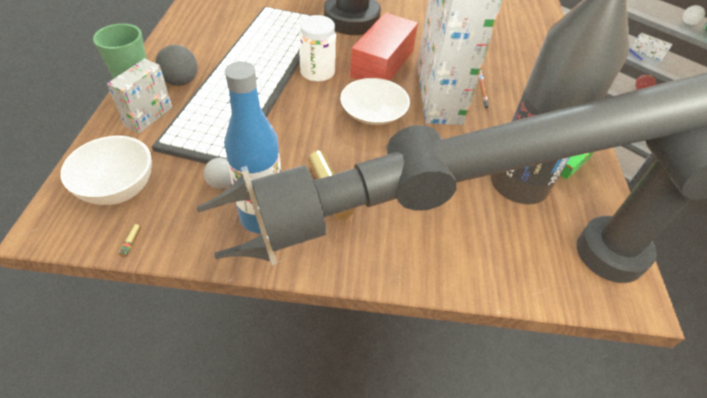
Estimate, in the real 3D scene, the distance from the ball at <177, 65> to the box at <383, 48>.
340 millimetres
Checking: how far is the ball at <177, 65> from my camera right now?
754 millimetres
Which of these is closer to the viewer: the bowl at <107, 170> or the jar at <317, 48>?
The bowl
Looking at this photo, what's the depth of the box at <383, 48>?
801 millimetres
Could you tell me how far apart the jar at <317, 48> and the bowl at <107, 170> really are?
372 millimetres
